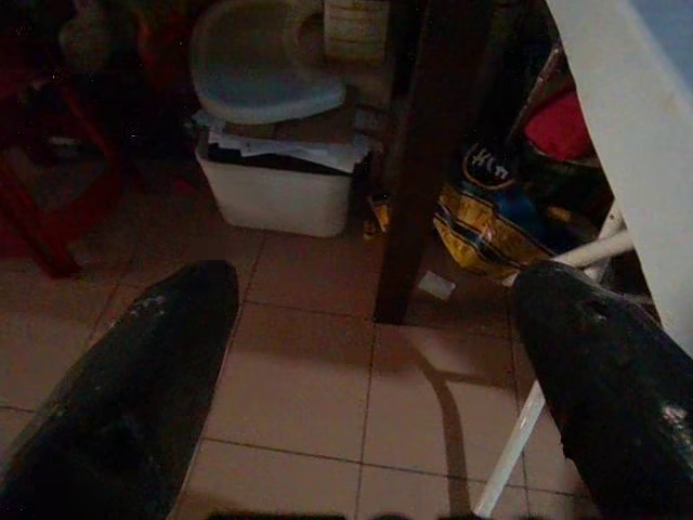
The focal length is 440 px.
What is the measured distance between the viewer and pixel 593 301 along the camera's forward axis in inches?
3.02

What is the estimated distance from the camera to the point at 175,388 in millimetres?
69

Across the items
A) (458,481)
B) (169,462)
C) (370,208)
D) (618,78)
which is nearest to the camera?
(169,462)

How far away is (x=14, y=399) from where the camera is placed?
74.8cm

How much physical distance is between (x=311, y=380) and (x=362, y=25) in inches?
26.69

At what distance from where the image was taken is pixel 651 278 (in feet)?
0.487

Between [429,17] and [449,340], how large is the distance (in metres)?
0.592

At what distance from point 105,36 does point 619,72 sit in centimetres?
104.9

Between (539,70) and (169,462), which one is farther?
(539,70)

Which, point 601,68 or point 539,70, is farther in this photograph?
point 539,70

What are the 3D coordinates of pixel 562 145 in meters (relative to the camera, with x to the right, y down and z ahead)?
(0.383, -0.207, 0.793)

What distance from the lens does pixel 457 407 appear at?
0.768 meters

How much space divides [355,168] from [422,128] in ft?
1.131

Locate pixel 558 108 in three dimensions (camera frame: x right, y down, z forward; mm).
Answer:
(371, -271, 785)

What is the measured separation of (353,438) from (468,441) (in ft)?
0.632

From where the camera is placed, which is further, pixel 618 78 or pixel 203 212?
pixel 203 212

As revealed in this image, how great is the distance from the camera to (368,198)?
3.008 feet

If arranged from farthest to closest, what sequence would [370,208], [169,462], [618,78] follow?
1. [370,208]
2. [618,78]
3. [169,462]

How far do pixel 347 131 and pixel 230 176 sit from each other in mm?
237

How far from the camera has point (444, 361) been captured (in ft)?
2.673

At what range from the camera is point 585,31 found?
21.9cm

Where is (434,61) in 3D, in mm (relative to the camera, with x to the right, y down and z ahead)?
(80, -191, 421)

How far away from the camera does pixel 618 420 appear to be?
0.063 meters
